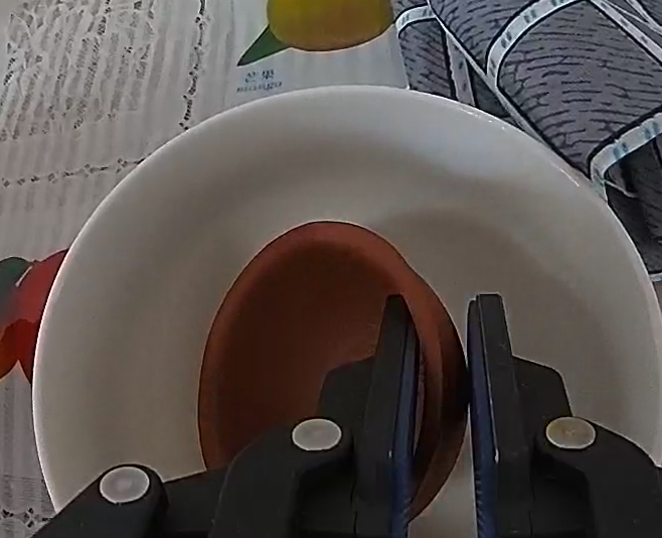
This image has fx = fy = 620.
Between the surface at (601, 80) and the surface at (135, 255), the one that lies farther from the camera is the surface at (135, 255).
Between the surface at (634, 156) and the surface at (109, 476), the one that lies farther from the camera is the surface at (634, 156).
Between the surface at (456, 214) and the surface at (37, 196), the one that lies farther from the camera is the surface at (37, 196).
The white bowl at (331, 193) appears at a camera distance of fourteen centimetres.
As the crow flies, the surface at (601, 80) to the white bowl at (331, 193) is seven centimetres.
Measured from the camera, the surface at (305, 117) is thirteen centimetres away.
